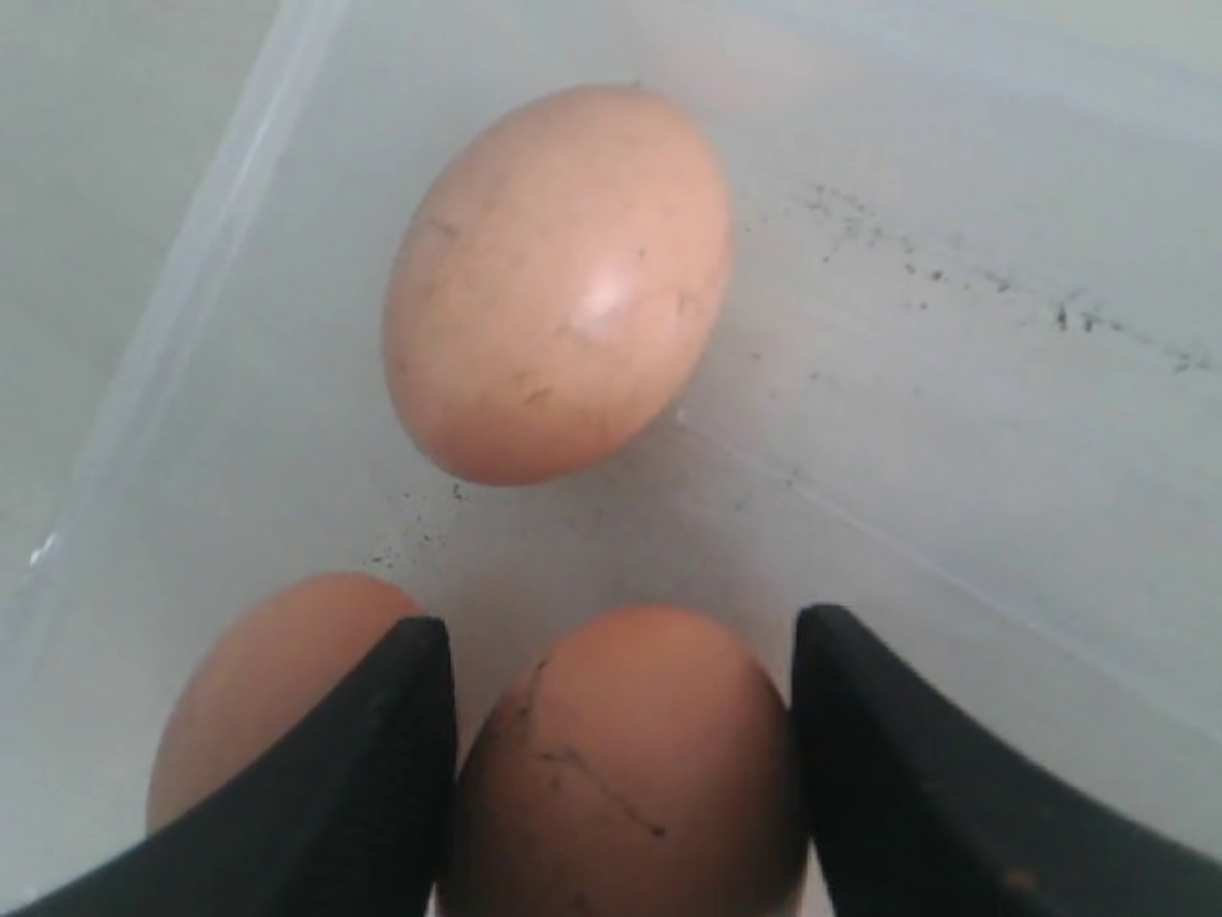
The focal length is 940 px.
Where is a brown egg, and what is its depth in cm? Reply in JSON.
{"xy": [562, 268], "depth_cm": 11.3}
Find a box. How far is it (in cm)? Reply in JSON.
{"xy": [944, 428], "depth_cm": 13.2}
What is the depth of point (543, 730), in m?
0.099
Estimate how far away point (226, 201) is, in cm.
20.6
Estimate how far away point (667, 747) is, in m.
0.095
